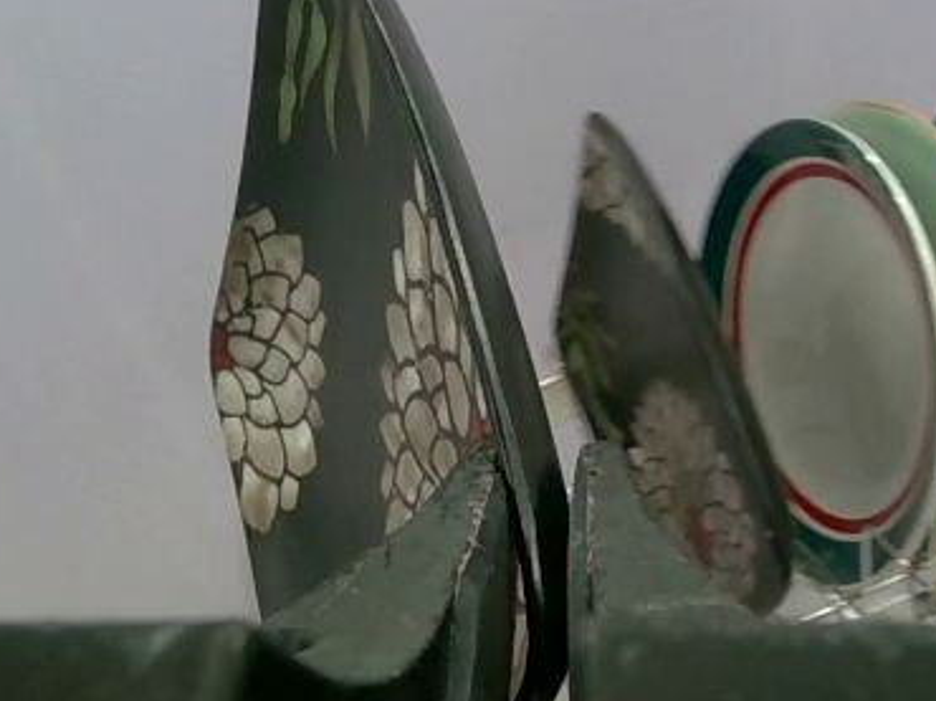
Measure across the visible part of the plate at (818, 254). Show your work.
Actual span: about 18.2 cm
Opposite edges: (769, 126), (920, 545)
Span in the image = sqrt((920 - 769)^2 + (545 - 126)^2) = 445 px
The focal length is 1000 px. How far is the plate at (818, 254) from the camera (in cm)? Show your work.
Distance from the camera = focal length * actual span / span in the image = 1000 * 18.2 / 445 = 40.9 cm
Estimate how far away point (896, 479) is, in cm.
38.5
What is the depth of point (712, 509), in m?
0.36
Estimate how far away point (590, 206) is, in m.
0.41
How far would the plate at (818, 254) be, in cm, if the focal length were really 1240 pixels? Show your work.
Distance from the camera = focal length * actual span / span in the image = 1240 * 18.2 / 445 = 50.7 cm
